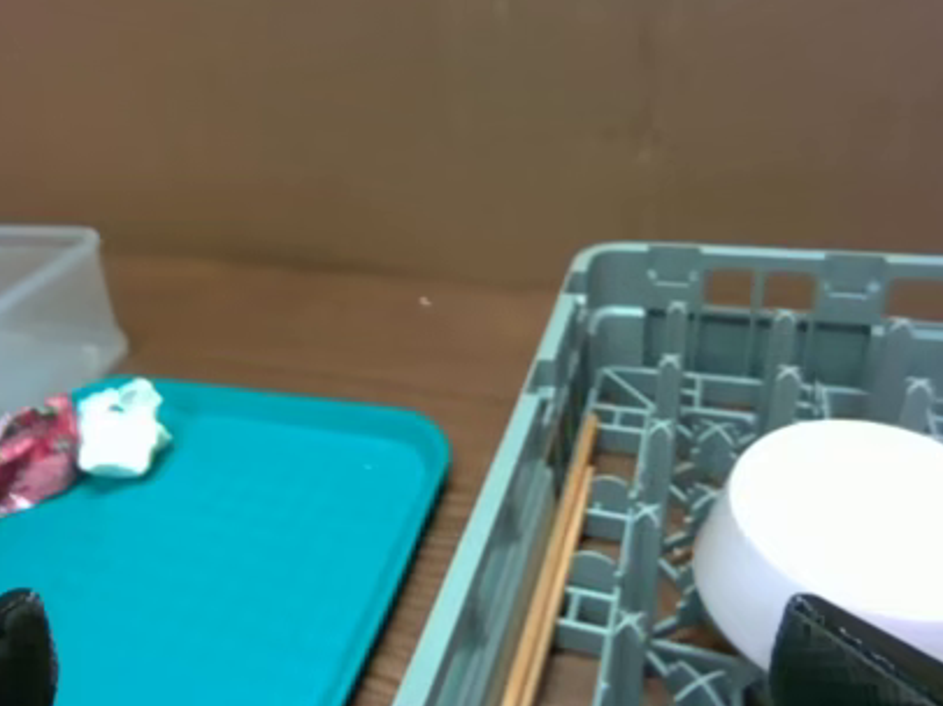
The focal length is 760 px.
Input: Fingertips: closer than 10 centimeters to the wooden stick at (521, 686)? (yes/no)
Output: No
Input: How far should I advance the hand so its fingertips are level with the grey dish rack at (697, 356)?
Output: Approx. 35.3 centimeters
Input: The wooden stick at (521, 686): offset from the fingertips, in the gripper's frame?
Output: 4.3 centimeters to the right, 16.7 centimeters down and 14.2 centimeters forward
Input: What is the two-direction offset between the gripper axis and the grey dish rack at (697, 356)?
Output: 17.6 centimeters to the right and 12.2 centimeters down
